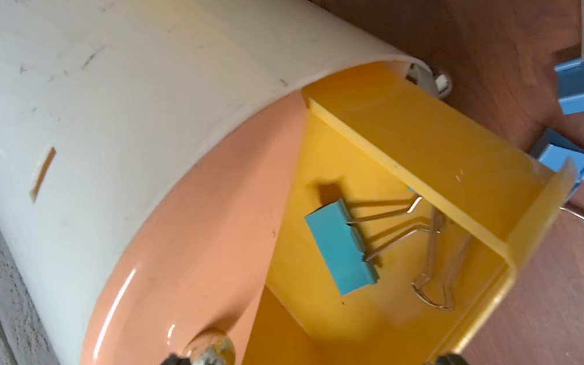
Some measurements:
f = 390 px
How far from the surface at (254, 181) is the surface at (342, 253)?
That's roughly 0.111 meters.
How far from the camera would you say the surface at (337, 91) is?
Its depth is about 0.148 meters.
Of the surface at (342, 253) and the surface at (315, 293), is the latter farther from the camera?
yes
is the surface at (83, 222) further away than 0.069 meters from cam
yes
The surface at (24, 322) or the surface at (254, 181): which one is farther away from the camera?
The surface at (24, 322) is deeper.
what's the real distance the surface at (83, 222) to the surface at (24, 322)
About 0.554 meters.
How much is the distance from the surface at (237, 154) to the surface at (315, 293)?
approx 0.183 meters
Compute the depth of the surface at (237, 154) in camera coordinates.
Around 0.127 meters.
